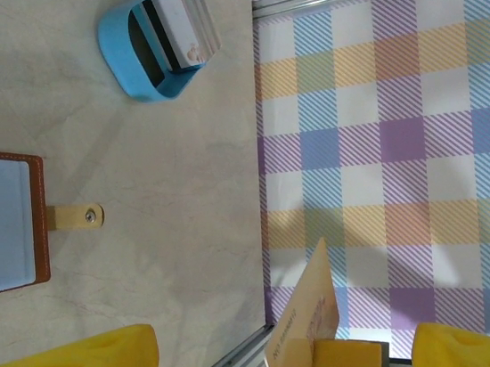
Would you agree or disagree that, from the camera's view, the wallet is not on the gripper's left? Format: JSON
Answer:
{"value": "disagree"}
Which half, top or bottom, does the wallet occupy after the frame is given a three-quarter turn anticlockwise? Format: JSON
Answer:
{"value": "top"}
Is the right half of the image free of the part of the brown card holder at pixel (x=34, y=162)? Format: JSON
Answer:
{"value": "yes"}
